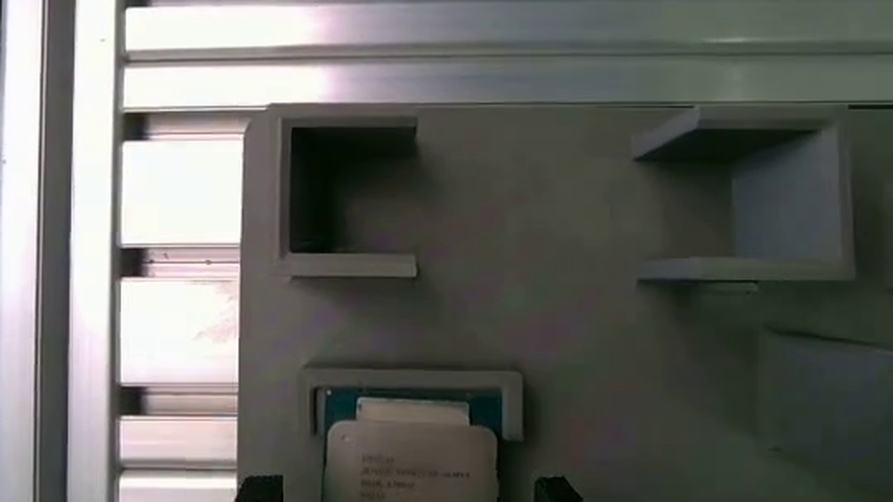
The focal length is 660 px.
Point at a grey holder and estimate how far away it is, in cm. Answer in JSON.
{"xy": [786, 156], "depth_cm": 15.4}
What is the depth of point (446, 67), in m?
0.191
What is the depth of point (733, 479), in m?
0.176
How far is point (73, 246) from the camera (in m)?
0.192
